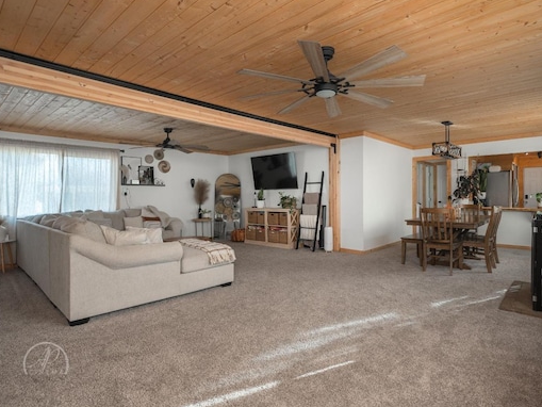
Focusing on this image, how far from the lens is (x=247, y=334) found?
9.31 ft

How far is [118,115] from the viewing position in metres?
5.20

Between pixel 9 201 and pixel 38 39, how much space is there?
14.6 ft

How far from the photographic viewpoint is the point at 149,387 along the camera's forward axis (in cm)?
213

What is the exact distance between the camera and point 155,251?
367 cm

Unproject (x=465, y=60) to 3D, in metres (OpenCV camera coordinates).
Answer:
(1.82, -1.34, 2.83)

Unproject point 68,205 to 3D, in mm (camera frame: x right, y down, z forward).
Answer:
(-3940, 21, 6720)

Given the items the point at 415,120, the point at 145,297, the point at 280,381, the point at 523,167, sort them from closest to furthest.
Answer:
the point at 280,381, the point at 145,297, the point at 415,120, the point at 523,167

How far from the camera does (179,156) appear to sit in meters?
8.53

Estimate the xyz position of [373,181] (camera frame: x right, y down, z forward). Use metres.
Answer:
(2.16, -0.46, 6.60)

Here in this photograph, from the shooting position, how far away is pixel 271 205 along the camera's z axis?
8.43 metres

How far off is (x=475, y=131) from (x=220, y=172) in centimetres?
649

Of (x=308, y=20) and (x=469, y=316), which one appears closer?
(x=308, y=20)

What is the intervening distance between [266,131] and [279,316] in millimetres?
3159

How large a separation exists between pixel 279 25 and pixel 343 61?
84 centimetres

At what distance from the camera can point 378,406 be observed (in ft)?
5.88

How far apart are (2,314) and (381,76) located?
4.59 m

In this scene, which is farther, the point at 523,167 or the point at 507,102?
the point at 523,167

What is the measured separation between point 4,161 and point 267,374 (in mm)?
6262

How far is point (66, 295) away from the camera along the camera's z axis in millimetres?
3255

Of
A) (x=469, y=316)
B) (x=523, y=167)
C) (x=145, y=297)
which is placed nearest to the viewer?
(x=469, y=316)

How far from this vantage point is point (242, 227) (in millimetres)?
9231
